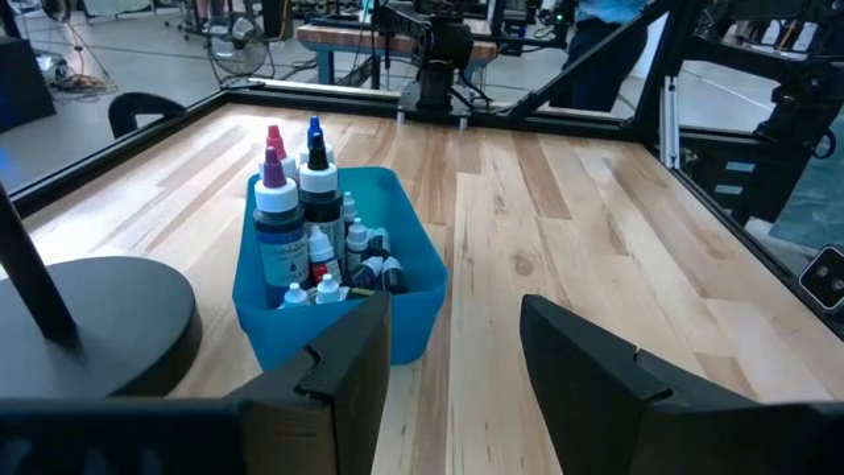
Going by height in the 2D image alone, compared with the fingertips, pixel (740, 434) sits lower.
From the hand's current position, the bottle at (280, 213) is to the left.
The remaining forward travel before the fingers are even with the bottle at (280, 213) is 0.167 meters.
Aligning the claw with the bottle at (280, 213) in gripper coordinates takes 0.104 meters to the left and 0.021 meters down.
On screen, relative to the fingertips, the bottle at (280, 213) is higher.
